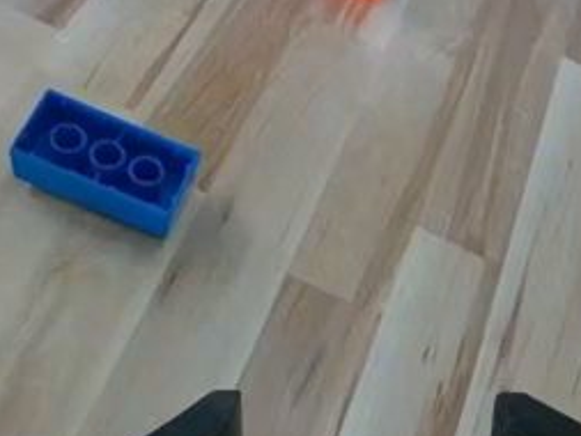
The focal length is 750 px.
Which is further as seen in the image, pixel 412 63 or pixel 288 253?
pixel 412 63

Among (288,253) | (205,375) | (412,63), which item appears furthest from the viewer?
(412,63)

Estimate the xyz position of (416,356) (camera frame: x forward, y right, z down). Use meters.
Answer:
(0.299, 0.052, 0.057)

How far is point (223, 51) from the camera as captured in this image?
35.4cm

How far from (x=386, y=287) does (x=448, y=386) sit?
0.05 meters

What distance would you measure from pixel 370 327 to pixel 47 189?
0.456 ft

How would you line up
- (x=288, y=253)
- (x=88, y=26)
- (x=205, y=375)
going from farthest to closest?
(x=88, y=26) > (x=288, y=253) > (x=205, y=375)

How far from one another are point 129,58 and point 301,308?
0.14 metres

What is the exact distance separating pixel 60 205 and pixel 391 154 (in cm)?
14.7

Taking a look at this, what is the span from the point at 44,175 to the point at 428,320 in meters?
0.16

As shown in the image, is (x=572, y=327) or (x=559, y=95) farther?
(x=559, y=95)

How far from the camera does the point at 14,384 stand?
26.0 cm

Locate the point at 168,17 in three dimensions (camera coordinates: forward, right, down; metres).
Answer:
(0.356, -0.056, -0.092)

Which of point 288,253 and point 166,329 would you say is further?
point 288,253

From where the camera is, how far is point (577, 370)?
311 mm

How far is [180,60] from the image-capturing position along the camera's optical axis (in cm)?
34.6

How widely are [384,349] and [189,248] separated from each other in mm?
88

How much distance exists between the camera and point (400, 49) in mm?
380

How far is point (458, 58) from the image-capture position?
38.6 cm

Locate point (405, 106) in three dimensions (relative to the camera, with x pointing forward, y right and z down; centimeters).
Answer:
(36.2, 5.5, -5.2)

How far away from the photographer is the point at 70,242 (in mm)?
291

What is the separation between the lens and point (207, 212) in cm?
31.1

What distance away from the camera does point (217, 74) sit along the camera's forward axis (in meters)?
0.35
